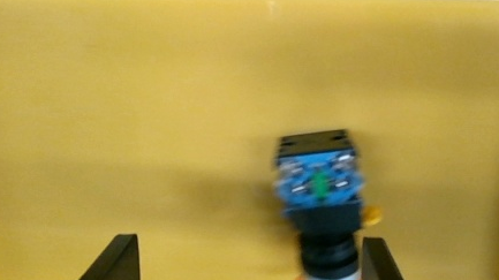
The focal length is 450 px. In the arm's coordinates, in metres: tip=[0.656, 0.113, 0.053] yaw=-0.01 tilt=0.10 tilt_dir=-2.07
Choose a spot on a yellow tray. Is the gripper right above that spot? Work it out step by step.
Yellow tray: pixel (112, 77)
Going straight down, the gripper lands at: (264, 189)
Error right in the picture ≈ -0.071 m
Error up in the picture ≈ 0.056 m
Picture right, in the arm's axes = (cos(yaw), sin(yaw)) = (cos(-0.01), sin(-0.01)) = (1.000, -0.010)
Picture up, in the arm's axes = (-sin(yaw), cos(yaw)) = (0.010, 1.000)
Move = error right × picture right + error up × picture up = -0.071 × (1.000, -0.010) + 0.056 × (0.010, 1.000) = (-0.070, 0.057) m
Goal = tip + move = (0.656, 0.113) + (-0.070, 0.057) = (0.586, 0.170) m
Length of the move = √((-0.070)² + 0.057²) = 0.090 m
Lined up (within 0.02 m)? 0.090 ≥ 0.02, so no
